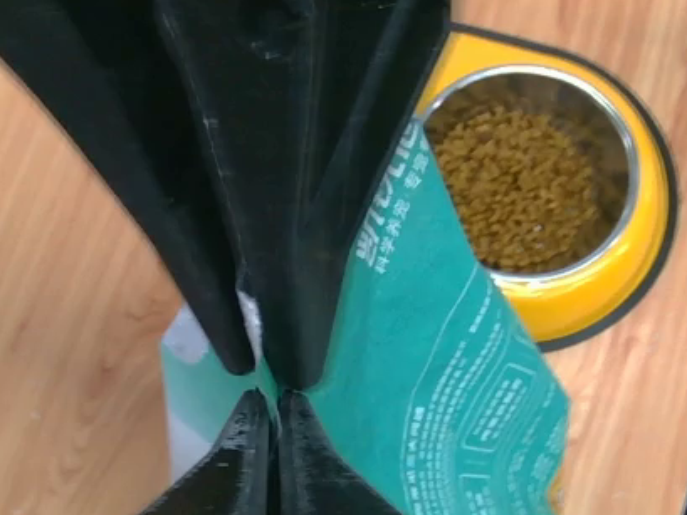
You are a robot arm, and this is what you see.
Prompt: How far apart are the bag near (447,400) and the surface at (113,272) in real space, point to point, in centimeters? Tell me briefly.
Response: Straight line: 33.8 cm.

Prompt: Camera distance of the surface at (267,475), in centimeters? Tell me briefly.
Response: The surface at (267,475) sits about 10.0 cm away.

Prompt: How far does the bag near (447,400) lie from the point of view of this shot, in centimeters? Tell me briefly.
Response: 21.5 cm.

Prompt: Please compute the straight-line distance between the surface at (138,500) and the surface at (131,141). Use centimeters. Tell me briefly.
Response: Straight line: 40.1 cm.

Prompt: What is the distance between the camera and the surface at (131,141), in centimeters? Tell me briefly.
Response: Roughly 10.7 cm.

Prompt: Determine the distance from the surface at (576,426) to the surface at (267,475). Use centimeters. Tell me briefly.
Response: Approximately 39.9 cm.

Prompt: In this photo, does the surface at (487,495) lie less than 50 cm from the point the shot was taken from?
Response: Yes

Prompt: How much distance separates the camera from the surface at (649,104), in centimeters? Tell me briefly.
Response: Approximately 51.5 cm.

